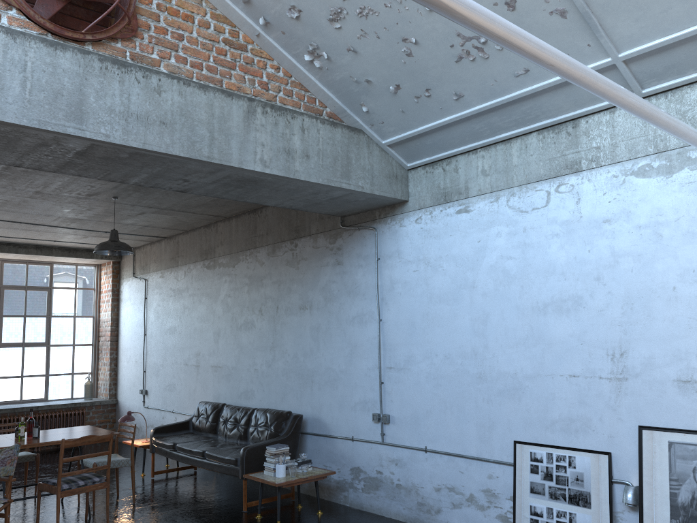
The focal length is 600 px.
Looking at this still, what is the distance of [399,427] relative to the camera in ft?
21.4

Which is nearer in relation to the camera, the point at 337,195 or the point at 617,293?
the point at 617,293

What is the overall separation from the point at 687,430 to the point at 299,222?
5178 mm

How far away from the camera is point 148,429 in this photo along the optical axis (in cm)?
1122

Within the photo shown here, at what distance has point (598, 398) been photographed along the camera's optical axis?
491 cm

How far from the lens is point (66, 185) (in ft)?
24.4

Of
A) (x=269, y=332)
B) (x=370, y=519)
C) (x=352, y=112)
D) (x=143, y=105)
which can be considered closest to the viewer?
(x=143, y=105)

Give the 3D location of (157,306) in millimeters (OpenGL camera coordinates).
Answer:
(-3575, -847, -11301)

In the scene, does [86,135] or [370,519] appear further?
[370,519]

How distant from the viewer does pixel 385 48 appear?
520 centimetres

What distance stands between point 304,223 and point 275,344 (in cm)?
174

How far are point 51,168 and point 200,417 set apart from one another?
4.99 metres

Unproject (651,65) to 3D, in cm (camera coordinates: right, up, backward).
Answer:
(227, 147, -452)

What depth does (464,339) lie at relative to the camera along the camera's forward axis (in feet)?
19.5

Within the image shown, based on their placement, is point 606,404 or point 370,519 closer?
point 606,404

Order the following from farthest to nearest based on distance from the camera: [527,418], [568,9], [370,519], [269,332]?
1. [269,332]
2. [370,519]
3. [527,418]
4. [568,9]

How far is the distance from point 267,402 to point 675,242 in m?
5.67

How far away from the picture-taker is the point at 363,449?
6.91 m

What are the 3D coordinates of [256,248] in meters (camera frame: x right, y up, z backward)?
(-1.35, 0.20, -8.88)

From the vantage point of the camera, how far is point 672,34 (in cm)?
425

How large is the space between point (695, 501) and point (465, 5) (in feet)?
12.8

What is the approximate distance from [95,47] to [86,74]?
0.32 metres

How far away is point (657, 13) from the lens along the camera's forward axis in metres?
4.15
